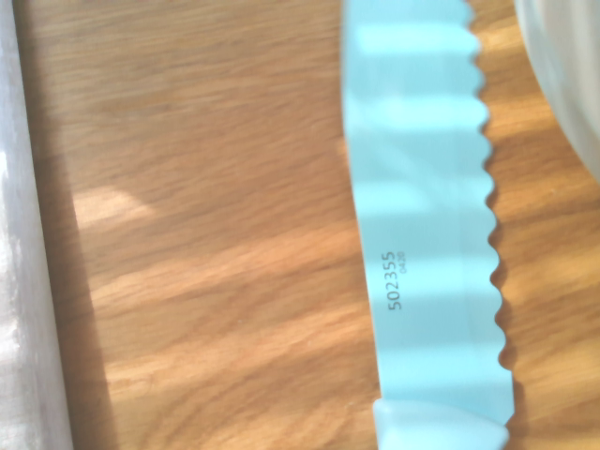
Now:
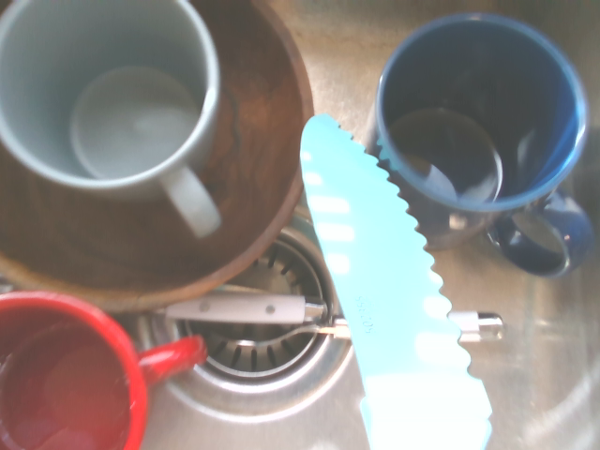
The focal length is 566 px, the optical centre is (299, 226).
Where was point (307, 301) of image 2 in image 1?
out of view
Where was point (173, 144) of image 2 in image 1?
out of view
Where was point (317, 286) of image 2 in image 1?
out of view
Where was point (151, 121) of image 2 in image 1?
out of view
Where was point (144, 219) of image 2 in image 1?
out of view
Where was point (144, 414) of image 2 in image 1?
out of view
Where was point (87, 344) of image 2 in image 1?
out of view
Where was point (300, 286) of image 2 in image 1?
out of view
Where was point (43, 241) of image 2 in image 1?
out of view
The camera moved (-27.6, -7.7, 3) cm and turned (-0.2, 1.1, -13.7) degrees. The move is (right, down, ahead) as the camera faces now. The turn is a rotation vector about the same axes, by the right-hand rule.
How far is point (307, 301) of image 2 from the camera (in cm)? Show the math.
In image 1: out of view, so can't triangulate
Depth by eye ≈ 31.3 cm
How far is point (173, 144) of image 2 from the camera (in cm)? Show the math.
In image 1: out of view, so can't triangulate
Depth by eye ≈ 29.3 cm
